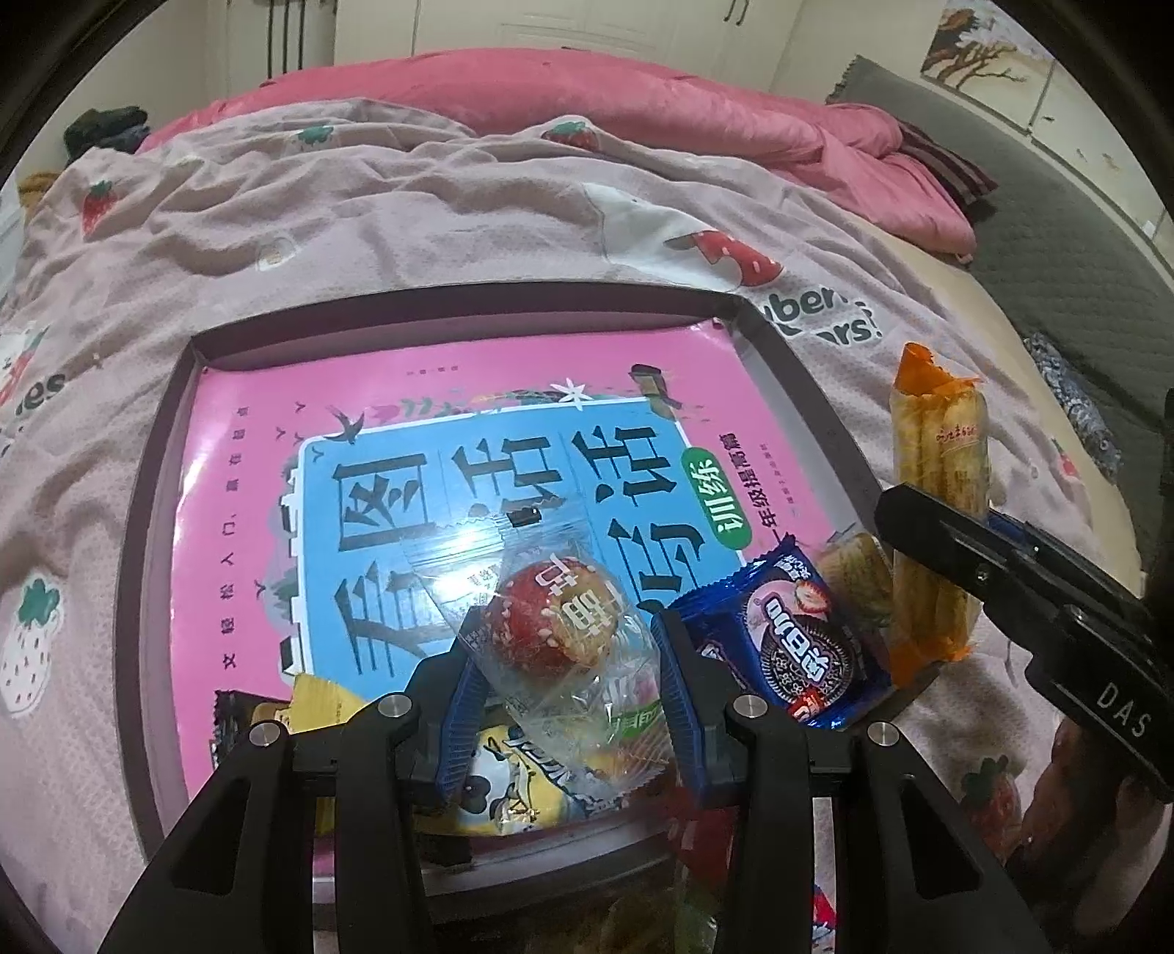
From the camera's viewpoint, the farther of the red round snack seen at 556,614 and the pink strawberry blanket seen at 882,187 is the pink strawberry blanket.
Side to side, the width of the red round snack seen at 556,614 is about 3.0 cm.
